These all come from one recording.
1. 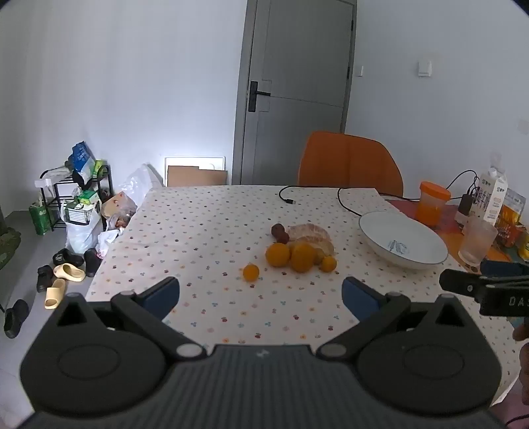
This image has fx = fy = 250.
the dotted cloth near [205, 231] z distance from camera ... 0.46 m
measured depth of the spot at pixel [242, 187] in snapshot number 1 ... 0.68 m
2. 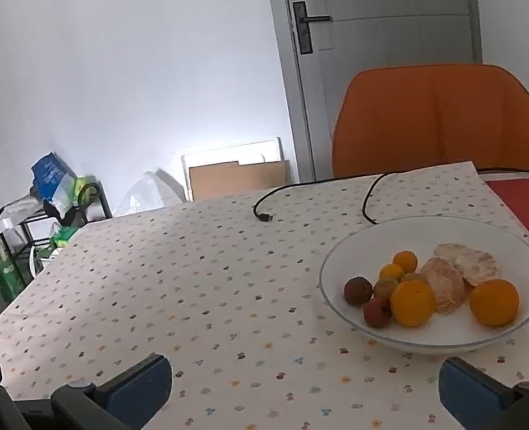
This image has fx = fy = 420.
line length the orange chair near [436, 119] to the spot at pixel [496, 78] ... 0.17 m
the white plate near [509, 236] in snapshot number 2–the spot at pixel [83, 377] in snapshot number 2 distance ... 0.44 m
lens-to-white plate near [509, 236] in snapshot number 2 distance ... 0.37 m
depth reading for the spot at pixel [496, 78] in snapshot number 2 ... 0.76 m
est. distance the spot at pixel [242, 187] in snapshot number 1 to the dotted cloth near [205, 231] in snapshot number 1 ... 0.25 m
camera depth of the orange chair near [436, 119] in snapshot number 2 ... 0.82 m
